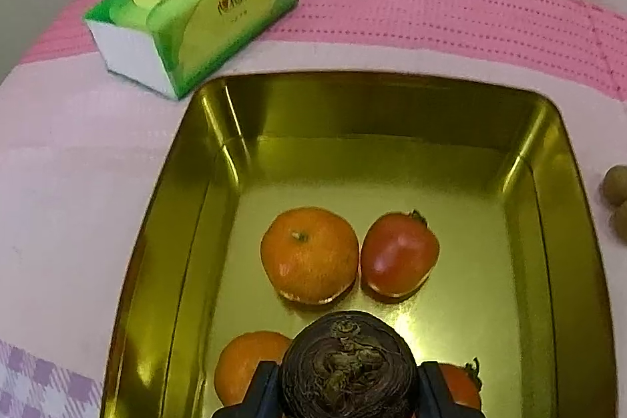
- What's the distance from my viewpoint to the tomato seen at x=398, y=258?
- ~0.162 metres
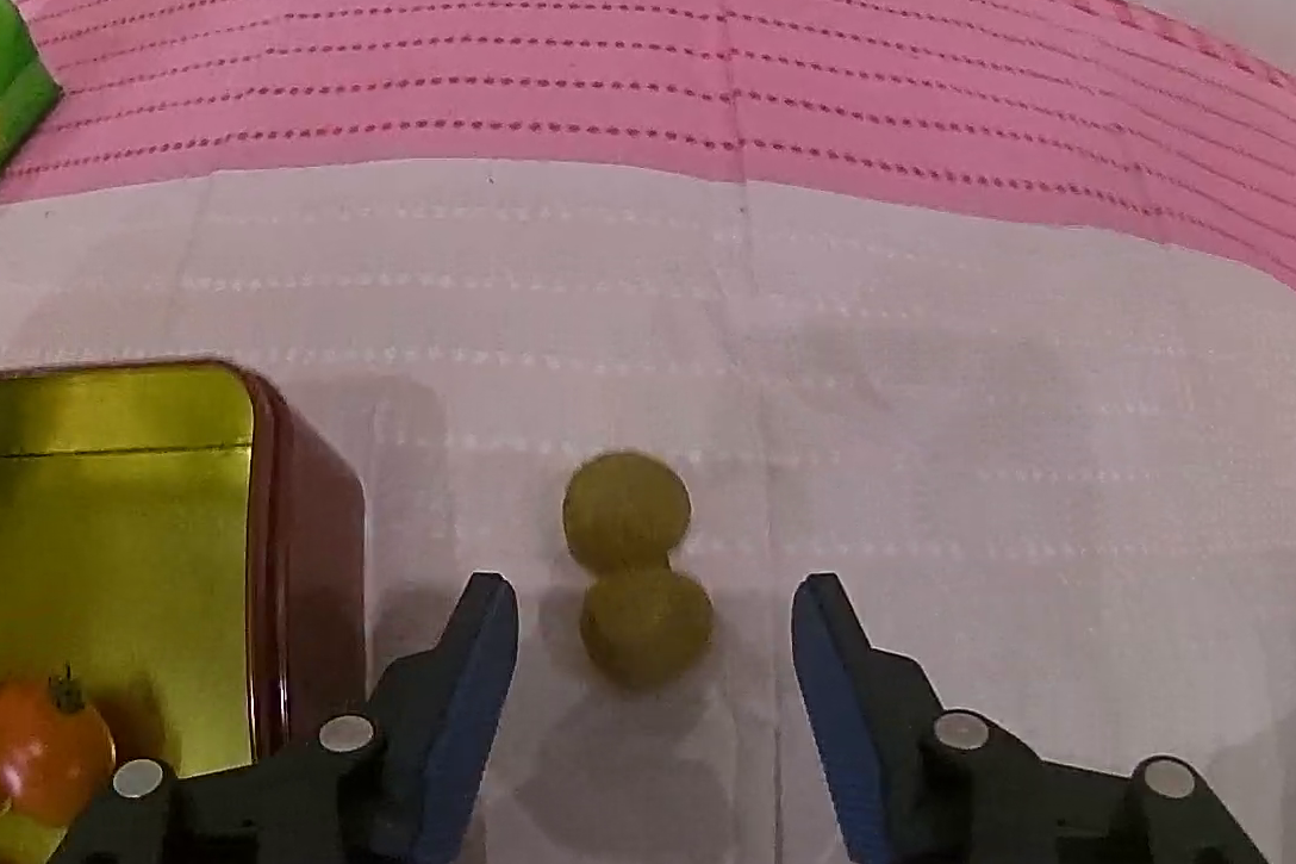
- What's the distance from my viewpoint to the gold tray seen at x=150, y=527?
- ~0.139 metres
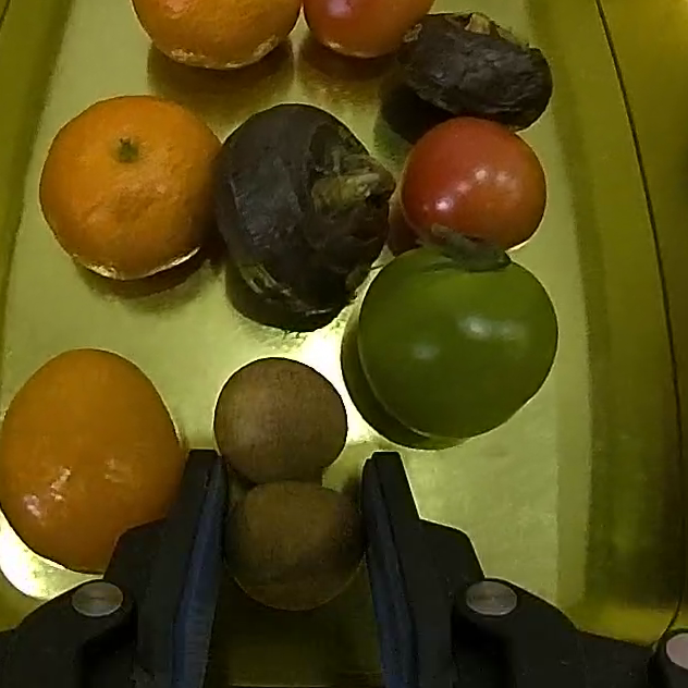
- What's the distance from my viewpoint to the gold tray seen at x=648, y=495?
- ~0.133 metres
